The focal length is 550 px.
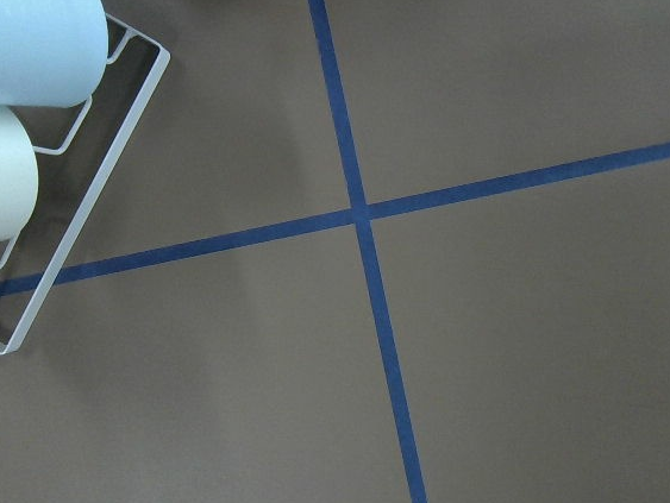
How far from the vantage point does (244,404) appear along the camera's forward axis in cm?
36.0

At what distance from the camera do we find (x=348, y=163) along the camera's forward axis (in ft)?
1.15

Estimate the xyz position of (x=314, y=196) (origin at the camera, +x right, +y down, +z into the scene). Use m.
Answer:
(-0.013, -0.035, 0.353)

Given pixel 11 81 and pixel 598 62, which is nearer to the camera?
pixel 11 81

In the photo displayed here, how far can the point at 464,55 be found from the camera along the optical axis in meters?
0.34

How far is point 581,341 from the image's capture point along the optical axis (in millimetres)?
346

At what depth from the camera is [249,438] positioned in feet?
1.18

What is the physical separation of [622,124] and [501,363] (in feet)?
0.54

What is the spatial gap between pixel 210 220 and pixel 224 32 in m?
0.12

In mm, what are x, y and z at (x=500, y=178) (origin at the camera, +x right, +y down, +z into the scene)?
(103, -45, 346)

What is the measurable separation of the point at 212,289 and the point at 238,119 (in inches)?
4.35

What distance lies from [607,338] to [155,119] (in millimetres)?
318

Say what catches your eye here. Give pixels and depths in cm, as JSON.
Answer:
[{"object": "cup rack", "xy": [101, 174], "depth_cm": 35.2}]

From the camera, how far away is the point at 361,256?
1.157 feet

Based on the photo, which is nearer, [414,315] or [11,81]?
[11,81]

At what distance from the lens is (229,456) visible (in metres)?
0.36

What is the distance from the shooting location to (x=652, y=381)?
343 mm

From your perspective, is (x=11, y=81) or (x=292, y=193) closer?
(x=11, y=81)
